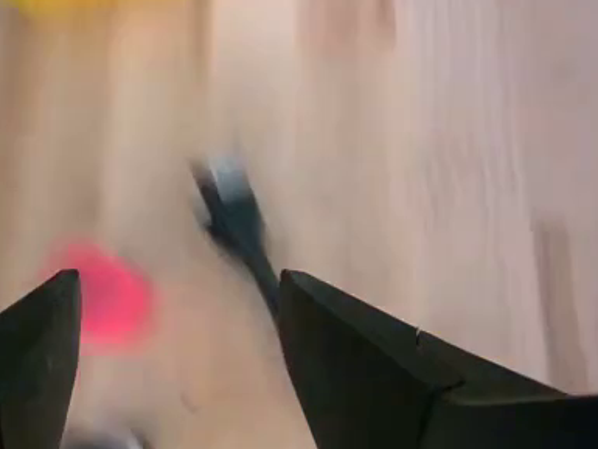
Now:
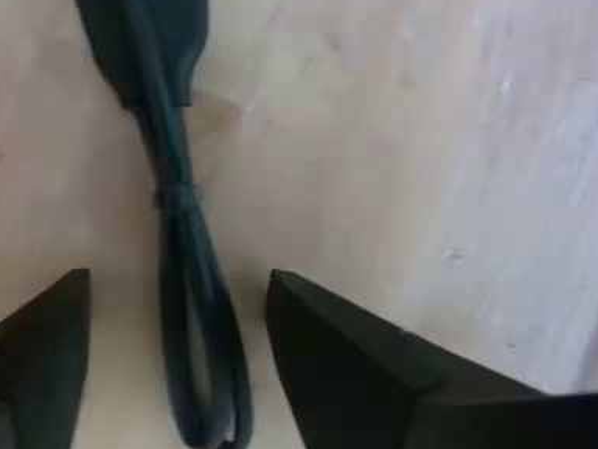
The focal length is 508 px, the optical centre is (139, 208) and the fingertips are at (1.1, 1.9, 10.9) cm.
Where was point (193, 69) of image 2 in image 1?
[264, 240]
